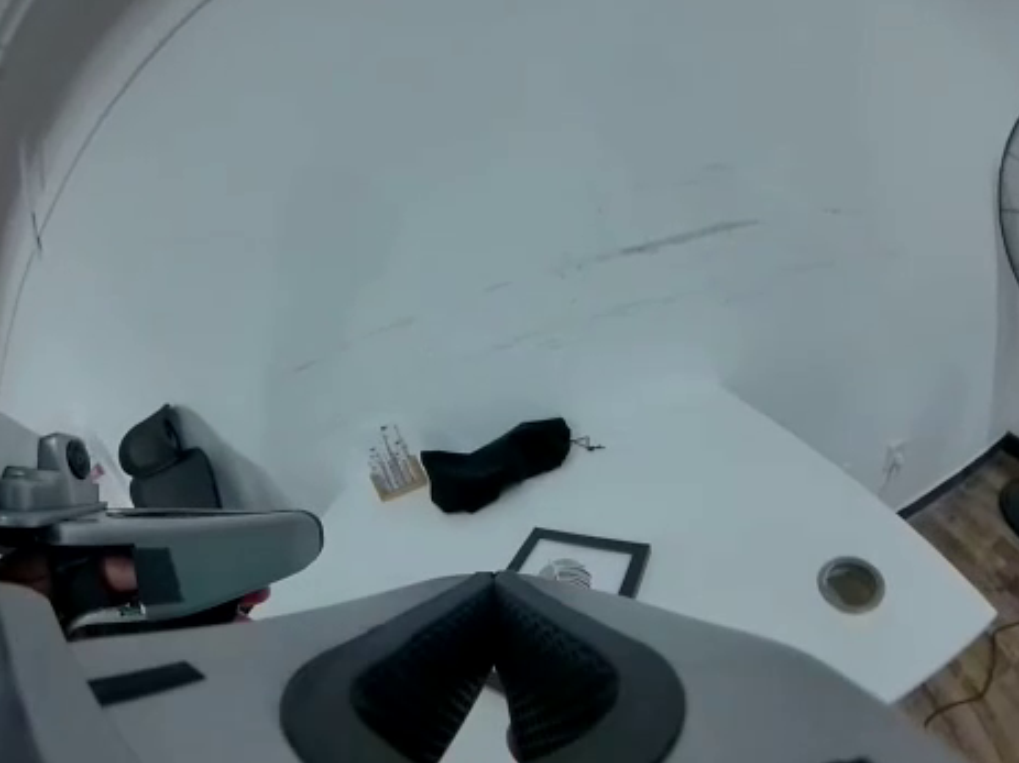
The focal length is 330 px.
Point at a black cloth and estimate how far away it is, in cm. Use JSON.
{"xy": [469, 482], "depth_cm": 54.8}
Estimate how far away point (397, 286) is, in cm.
62.2
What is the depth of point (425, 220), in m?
0.571
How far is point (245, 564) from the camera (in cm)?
10.0
